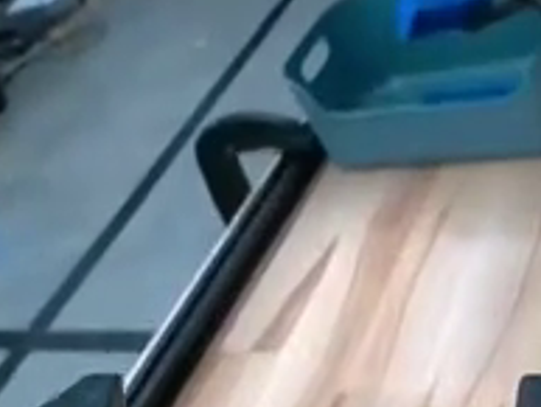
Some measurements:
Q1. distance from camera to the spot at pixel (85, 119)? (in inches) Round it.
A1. ~140 inches

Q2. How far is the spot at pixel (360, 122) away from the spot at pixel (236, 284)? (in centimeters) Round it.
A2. ~14 centimeters

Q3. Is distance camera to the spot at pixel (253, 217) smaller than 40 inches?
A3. Yes

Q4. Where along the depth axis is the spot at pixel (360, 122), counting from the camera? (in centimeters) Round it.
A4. ~61 centimeters

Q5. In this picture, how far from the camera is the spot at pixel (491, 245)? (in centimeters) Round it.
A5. ~52 centimeters

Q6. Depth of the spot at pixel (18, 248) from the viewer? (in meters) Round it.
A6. ~2.81 meters

